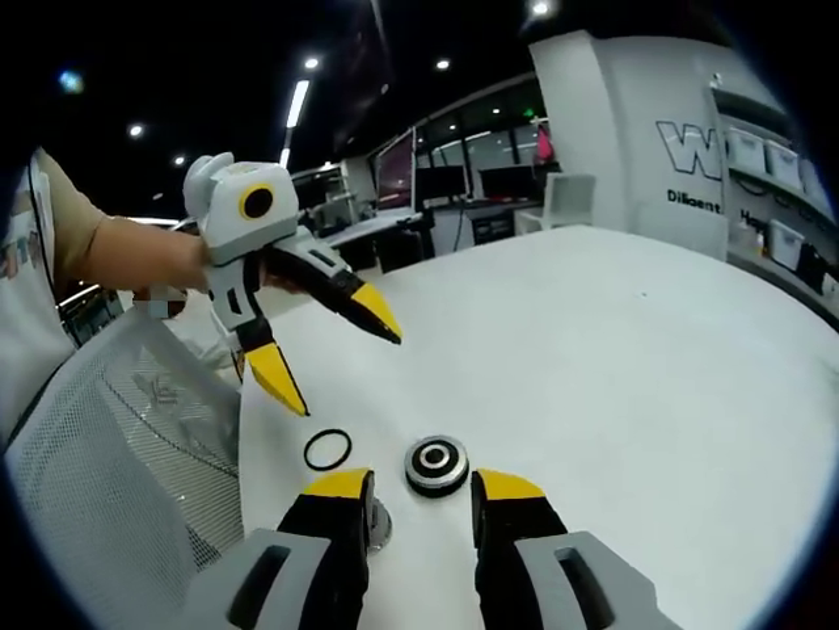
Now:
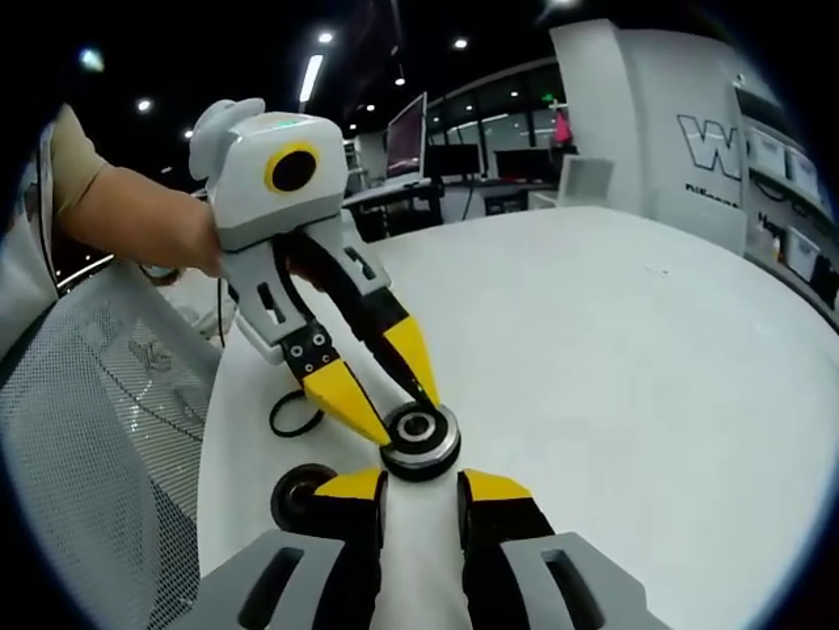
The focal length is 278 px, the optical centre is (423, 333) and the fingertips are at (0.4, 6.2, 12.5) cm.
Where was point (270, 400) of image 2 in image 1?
[298, 434]
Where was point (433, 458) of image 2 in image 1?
[448, 480]
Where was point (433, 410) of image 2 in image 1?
[447, 443]
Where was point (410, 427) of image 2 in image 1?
[430, 457]
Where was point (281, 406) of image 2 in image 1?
[314, 441]
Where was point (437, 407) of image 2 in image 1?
[450, 441]
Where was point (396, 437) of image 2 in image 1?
[418, 465]
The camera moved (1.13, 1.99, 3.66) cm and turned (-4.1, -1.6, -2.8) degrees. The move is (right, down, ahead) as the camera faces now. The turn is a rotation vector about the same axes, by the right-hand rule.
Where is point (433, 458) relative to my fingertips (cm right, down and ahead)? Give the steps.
Same point in image 1: (448, 480)
Lens distortion: too large to triangulate
Estimated depth ~ 12.0 cm
Right of the camera ~ 0.5 cm
Down from the camera ~ 5.8 cm
From the fingertips = (right, down, depth) - fingertips = (0.5, 5.8, 12.0) - (0.4, 6.2, 12.5) = (0.1, -0.4, -0.5) cm
Between the fingers? yes
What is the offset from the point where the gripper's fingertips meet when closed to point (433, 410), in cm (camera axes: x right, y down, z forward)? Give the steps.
Same point in image 1: (447, 443)
Lens distortion: too large to triangulate
Estimated depth ~ 14.1 cm
Right of the camera = (x - centre x) * depth / focal length = (433 - 423) * 14.1 / 278 = 0.5 cm
Down from the camera = (y - centre y) * depth / focal length = (410 - 333) * 14.1 / 278 = 3.9 cm
From the fingertips = (right, down, depth) - fingertips = (0.5, 3.9, 14.1) - (0.4, 6.2, 12.5) = (0.1, -2.3, 1.6) cm
Between the fingers? no
